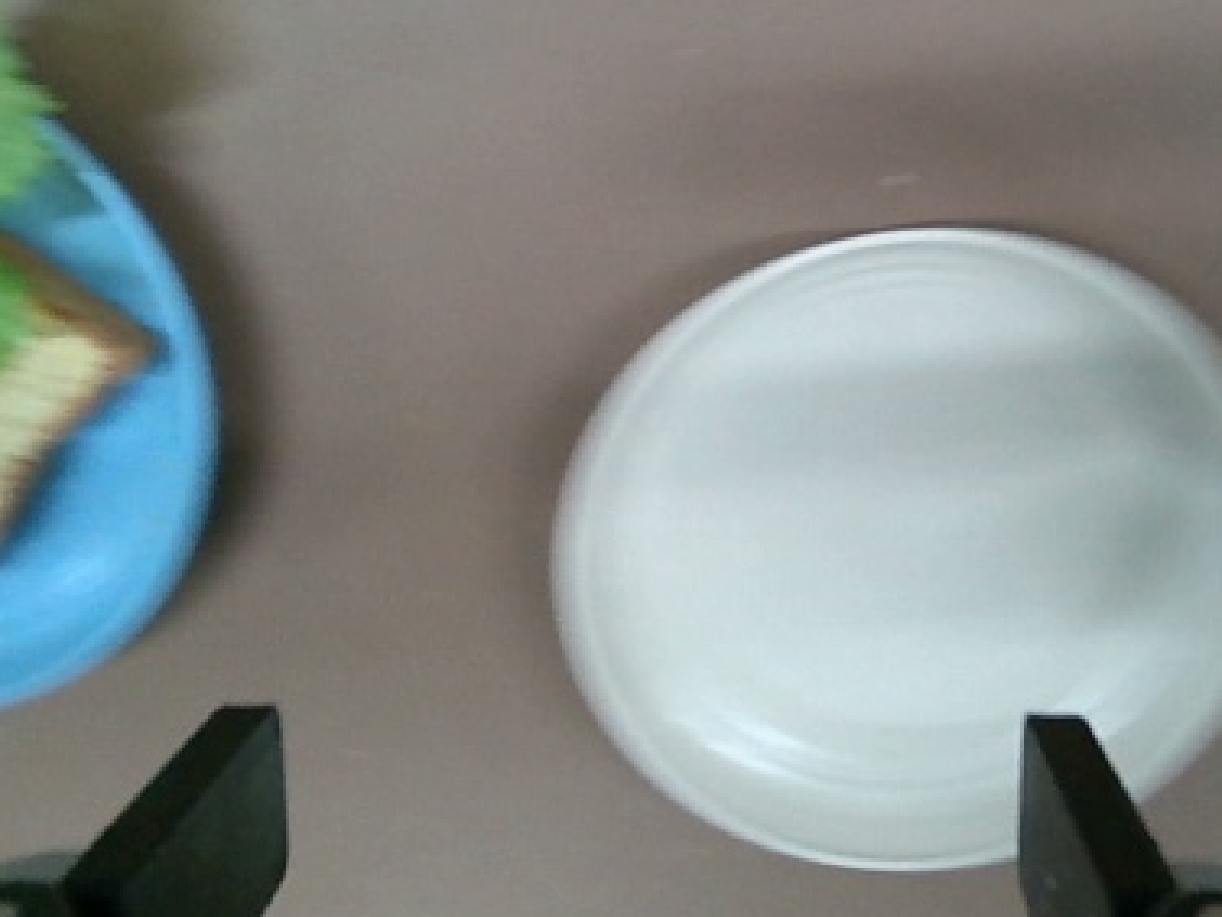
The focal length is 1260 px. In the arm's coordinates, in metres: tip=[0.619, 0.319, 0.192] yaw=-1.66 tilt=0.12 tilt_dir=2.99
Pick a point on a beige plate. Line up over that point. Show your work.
Beige plate: at (921, 538)
Spot straight below the gripper: (706, 351)
Gap right in the picture ~ 0.059 m
Gap up in the picture ~ -0.059 m
Picture right, in the arm's axes = (cos(yaw), sin(yaw)) = (cos(-1.66), sin(-1.66)) = (-0.089, -0.996)
Picture up, in the arm's axes = (-sin(yaw), cos(yaw)) = (0.996, -0.089)
Move = gap right * picture right + gap up * picture up = 0.059 * (-0.089, -0.996) + (-0.059) * (0.996, -0.089) = (-0.064, -0.054) m
New position = tip + move = (0.619, 0.319) + (-0.064, -0.054) = (0.555, 0.265) m
Length of the move = sqrt((-0.064)**2 + (-0.054)**2) = 0.084 m
Already lined up (within 0.02 m)? 0.084 >= 0.02, so no
